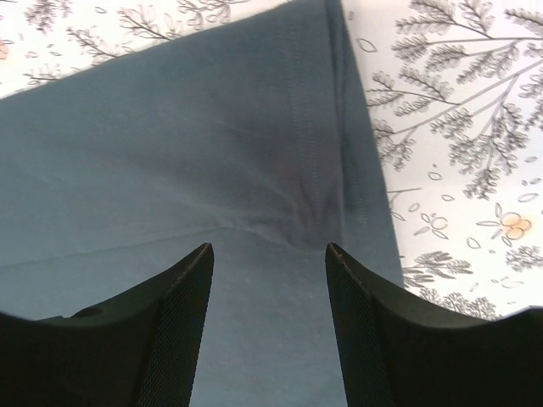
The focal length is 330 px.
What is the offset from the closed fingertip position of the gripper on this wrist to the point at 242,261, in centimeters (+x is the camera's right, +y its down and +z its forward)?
(-1.8, 1.7, 7.1)

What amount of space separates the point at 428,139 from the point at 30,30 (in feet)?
0.72

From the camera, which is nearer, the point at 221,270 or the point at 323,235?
the point at 323,235

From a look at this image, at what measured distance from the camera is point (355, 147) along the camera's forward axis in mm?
177

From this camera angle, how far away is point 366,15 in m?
0.15

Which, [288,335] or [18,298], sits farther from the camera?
[18,298]

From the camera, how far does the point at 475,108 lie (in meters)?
0.16

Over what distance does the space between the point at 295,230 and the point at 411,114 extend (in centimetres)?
9.1

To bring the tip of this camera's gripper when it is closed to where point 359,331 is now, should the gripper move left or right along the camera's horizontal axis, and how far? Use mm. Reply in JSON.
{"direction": "right", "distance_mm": 26}

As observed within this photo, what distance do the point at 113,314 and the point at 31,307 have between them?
0.27 metres

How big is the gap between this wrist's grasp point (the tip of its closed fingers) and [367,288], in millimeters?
64

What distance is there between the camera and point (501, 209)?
18.0cm

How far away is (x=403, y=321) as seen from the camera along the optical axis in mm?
64

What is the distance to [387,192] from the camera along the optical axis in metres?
0.19

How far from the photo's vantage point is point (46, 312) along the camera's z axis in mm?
274

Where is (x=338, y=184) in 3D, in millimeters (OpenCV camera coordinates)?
(37, -13, 188)

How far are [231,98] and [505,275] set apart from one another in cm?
18.9

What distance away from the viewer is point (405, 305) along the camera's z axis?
0.08 metres

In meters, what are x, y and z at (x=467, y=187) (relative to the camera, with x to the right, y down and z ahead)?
(0.105, -0.010, 0.178)

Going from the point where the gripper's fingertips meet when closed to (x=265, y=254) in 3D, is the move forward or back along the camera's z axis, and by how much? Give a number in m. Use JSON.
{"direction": "forward", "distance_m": 0.066}

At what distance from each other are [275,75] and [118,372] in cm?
14.5

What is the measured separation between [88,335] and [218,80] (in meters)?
0.15

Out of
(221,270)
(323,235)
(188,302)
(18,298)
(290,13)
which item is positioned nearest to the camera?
(188,302)

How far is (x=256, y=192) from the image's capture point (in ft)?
0.64

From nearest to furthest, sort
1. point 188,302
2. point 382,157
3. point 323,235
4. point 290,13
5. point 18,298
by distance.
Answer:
1. point 188,302
2. point 290,13
3. point 382,157
4. point 323,235
5. point 18,298

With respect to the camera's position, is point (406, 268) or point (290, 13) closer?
point (290, 13)

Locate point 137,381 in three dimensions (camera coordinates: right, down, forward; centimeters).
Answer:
(-2.8, 3.6, 6.8)
